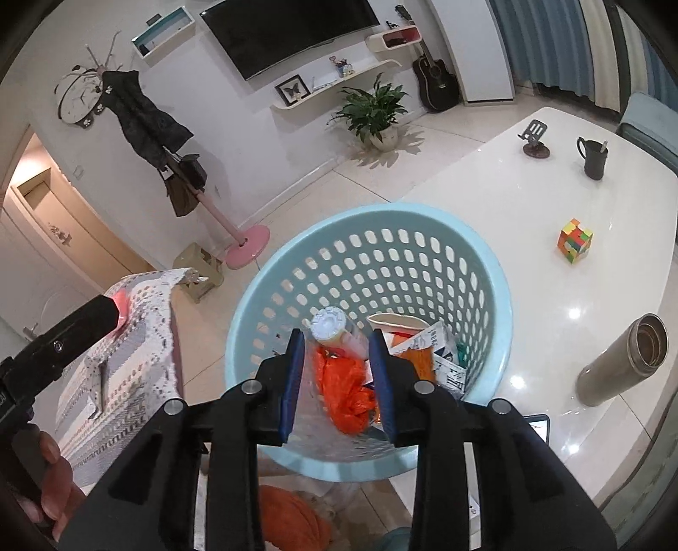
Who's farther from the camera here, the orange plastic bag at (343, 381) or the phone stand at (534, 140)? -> The farther one is the phone stand.
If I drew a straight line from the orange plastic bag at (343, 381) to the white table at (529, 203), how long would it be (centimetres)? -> That's roughly 56cm.
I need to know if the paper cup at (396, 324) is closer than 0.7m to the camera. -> Yes
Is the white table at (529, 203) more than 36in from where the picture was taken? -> No
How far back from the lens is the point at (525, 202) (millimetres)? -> Close to 479mm.
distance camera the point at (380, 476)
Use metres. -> Depth: 0.12m.
